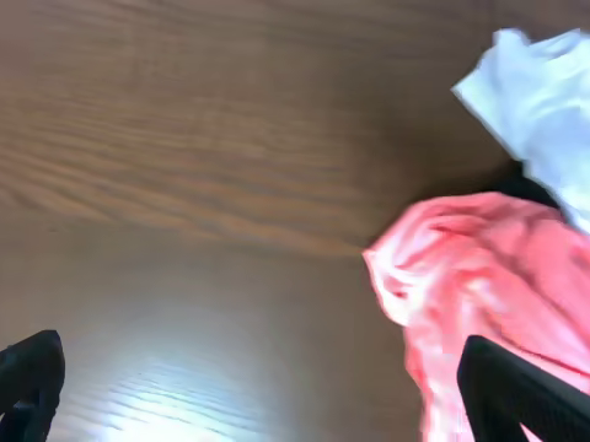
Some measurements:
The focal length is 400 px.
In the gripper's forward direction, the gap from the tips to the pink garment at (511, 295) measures 0.145 metres.
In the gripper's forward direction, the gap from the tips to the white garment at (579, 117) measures 0.244 metres.
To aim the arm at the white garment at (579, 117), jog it 0.246 metres to the right and 0.016 metres up.
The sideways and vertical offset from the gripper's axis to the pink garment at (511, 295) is 0.163 metres to the right and 0.082 metres down.
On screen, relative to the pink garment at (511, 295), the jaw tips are lower.
